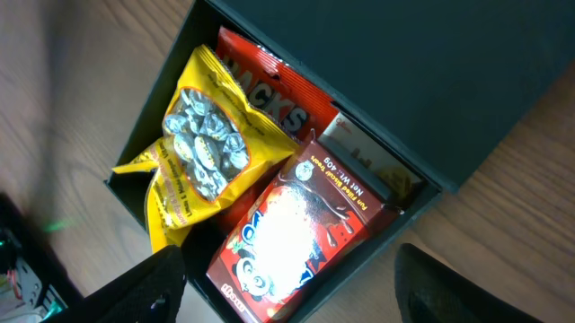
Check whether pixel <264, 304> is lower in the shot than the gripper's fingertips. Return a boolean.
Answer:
true
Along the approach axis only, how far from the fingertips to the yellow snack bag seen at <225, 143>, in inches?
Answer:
5.0 in
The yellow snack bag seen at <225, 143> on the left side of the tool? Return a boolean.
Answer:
true
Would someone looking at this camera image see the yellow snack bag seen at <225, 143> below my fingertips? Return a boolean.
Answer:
false
